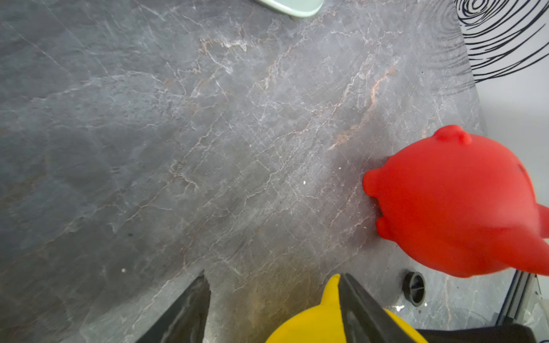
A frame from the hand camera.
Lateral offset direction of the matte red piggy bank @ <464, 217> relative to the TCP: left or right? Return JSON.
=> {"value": "right"}
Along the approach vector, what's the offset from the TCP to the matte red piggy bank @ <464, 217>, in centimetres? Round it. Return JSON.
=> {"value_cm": 5}
